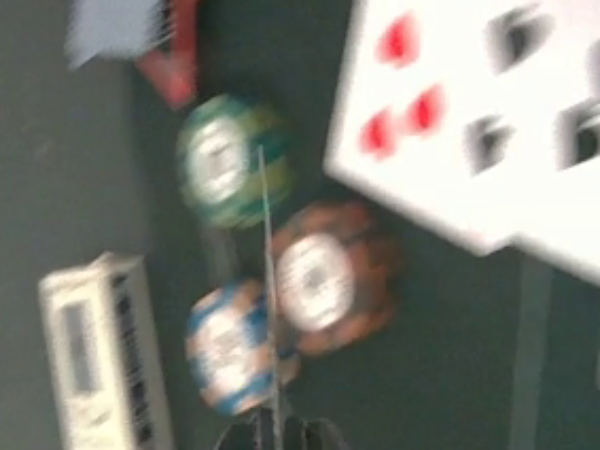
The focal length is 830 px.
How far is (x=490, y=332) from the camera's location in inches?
8.24

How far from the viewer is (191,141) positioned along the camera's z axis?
277 mm

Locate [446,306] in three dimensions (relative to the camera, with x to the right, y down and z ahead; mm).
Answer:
(38, 21, 219)

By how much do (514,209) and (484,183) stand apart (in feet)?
0.034

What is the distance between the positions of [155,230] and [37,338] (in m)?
0.157

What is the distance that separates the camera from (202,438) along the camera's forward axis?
32.6cm

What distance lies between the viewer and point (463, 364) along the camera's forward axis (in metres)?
0.218

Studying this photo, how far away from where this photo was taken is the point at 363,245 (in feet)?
0.743

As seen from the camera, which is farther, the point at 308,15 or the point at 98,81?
the point at 98,81

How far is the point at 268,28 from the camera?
262 millimetres

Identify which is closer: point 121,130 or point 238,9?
point 238,9

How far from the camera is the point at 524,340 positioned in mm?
202

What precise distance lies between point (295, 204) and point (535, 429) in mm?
98

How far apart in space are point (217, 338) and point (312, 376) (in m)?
0.036

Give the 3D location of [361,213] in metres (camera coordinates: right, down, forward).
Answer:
(0.017, -0.004, 0.236)

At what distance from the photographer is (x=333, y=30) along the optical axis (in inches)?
9.37

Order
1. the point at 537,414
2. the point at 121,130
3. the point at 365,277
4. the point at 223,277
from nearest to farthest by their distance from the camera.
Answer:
the point at 537,414 < the point at 365,277 < the point at 223,277 < the point at 121,130

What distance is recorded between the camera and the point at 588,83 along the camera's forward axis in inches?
7.01

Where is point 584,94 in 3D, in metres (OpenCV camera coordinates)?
(0.061, -0.028, 0.179)

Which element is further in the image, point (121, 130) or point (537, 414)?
point (121, 130)

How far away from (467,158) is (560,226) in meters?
0.029

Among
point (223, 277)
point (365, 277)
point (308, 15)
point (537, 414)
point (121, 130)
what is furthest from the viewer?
point (121, 130)

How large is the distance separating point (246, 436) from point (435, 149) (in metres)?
0.140
